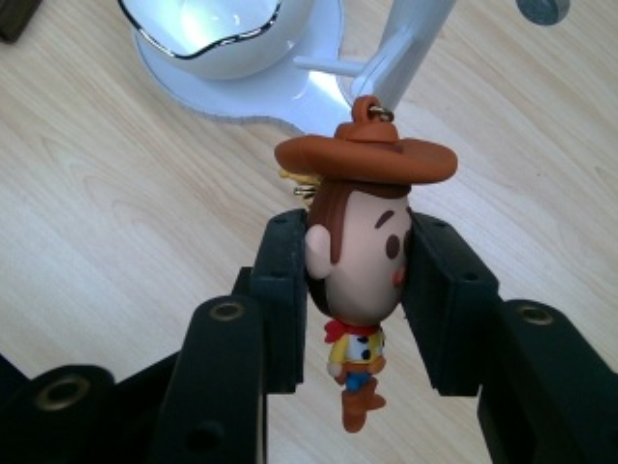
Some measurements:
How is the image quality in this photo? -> Fairly clear, but slightly soft and grainy.
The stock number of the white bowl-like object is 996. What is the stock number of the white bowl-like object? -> 996
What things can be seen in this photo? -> A cowboy figure keychain, black gripper jaws, a white bowl-like object with a dark wavy line, a white stand-like object and a light wood-grain surface are in view.
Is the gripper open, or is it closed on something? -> The gripper is closed on the head of a small figure.
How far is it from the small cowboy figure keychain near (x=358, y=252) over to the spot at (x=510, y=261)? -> 0.294 m.
